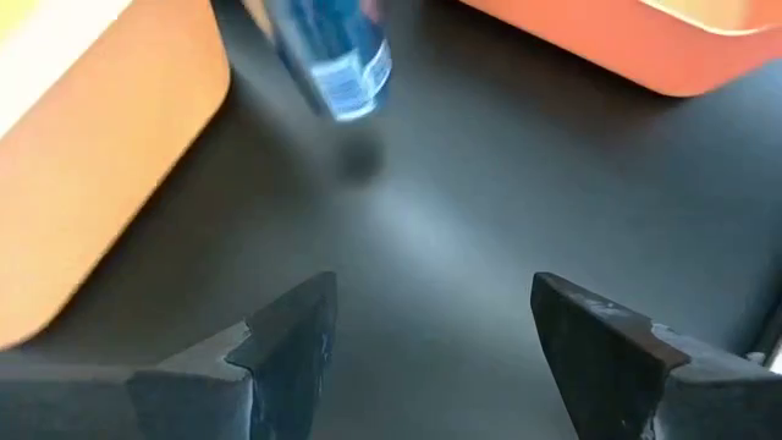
Depth-wise, along the approach, the orange bin at column 679, row 44 lies in front of the fingers by 17.5 cm.
To bring the tool in line with the orange bin at column 679, row 44, nudge it right.
The side of the gripper that the blue can is on is the left.
The blue can sits 17.6 cm from the camera.
